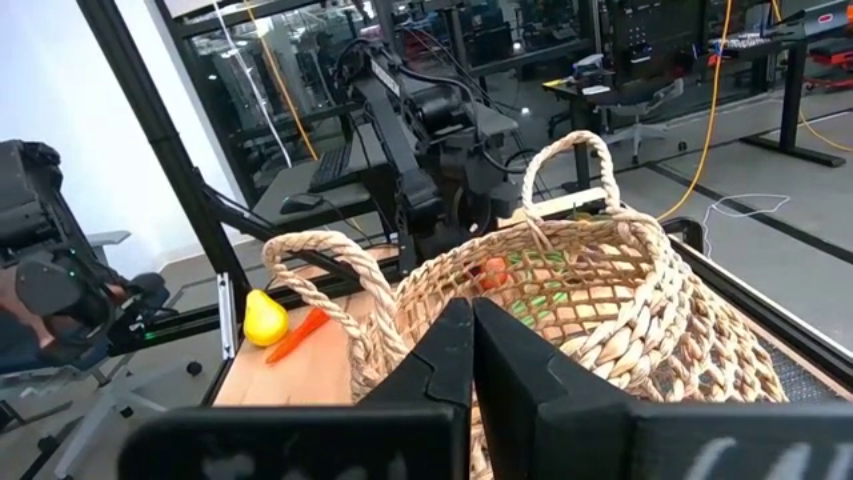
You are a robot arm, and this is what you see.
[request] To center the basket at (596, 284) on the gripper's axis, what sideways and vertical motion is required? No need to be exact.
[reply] right by 16 centimetres and down by 15 centimetres
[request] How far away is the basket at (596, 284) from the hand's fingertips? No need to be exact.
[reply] 38 centimetres
